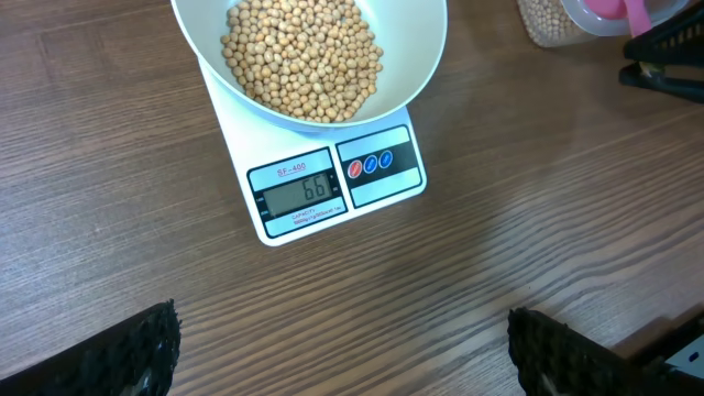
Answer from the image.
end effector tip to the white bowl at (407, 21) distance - 24.2 centimeters
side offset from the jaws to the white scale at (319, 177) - 2.7 centimeters to the left
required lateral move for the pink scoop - right
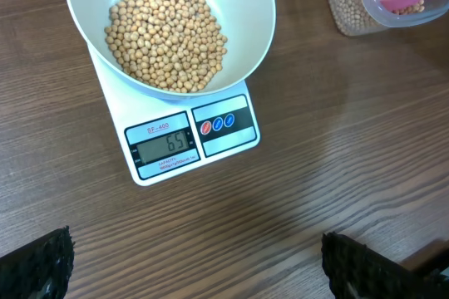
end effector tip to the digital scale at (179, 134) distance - 19.9 centimeters
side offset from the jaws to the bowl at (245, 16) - 4.1 centimeters to the right
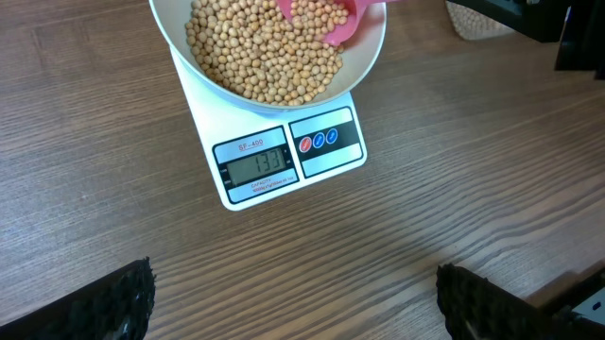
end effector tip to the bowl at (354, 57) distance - 20.7 centimeters
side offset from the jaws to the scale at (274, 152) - 2.7 centimeters to the left
